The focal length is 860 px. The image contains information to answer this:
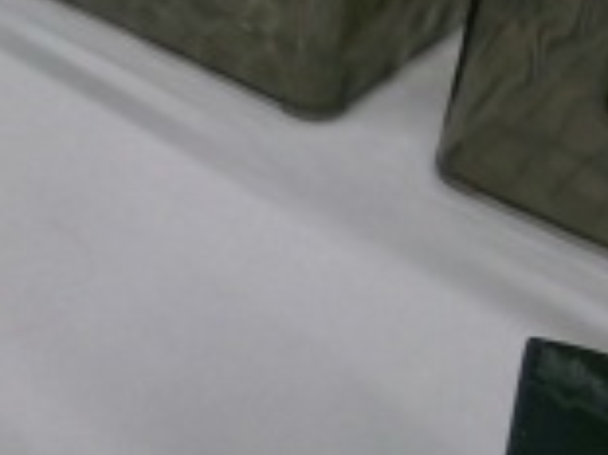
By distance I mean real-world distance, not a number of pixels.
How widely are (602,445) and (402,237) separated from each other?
0.398 feet

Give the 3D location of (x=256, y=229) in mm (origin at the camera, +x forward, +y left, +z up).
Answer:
(207, 12, -1)

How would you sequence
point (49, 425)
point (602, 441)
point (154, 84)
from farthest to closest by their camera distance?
point (154, 84) → point (49, 425) → point (602, 441)

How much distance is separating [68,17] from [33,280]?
0.121 meters

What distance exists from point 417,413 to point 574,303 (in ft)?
0.153

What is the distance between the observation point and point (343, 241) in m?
0.206

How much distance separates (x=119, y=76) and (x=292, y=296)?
0.329 ft

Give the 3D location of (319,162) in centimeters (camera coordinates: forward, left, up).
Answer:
(22.7, -0.3, 1.6)

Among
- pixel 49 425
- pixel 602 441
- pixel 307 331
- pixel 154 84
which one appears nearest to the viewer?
pixel 602 441

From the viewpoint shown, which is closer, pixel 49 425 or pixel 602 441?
pixel 602 441

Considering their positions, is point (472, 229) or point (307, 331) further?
point (472, 229)

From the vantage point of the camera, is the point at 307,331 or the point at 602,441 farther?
the point at 307,331

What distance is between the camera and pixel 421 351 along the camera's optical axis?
0.182 meters

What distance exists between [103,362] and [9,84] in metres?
0.114

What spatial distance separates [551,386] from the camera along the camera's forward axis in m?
0.096

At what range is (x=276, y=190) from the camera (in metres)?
0.218

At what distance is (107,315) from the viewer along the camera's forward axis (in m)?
0.182

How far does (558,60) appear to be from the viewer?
19.4cm

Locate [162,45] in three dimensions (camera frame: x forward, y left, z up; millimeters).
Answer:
(263, 43, 55)

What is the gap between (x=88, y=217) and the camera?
20.6 cm

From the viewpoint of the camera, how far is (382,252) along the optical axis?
0.204 meters

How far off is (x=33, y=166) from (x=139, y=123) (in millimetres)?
33

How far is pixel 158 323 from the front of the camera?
182mm
